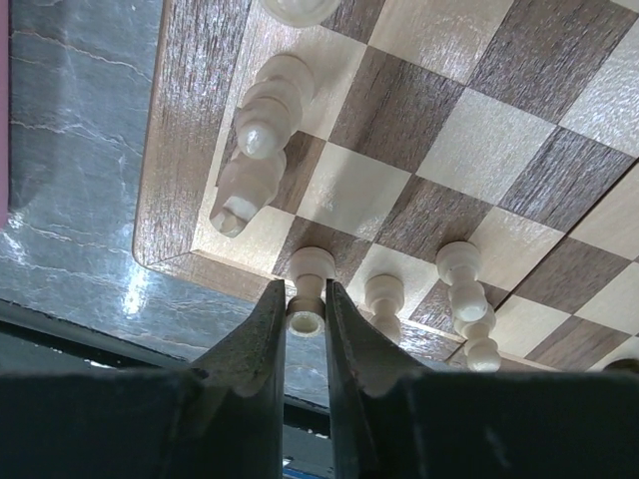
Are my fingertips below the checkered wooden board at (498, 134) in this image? Yes.
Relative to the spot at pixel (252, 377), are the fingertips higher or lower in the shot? In the shot, the fingertips appear higher than the spot at pixel (252, 377).
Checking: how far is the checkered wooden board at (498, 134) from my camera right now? About 12.7 cm from the camera.
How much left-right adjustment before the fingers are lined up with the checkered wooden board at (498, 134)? Estimate: 5.8 cm to the right.
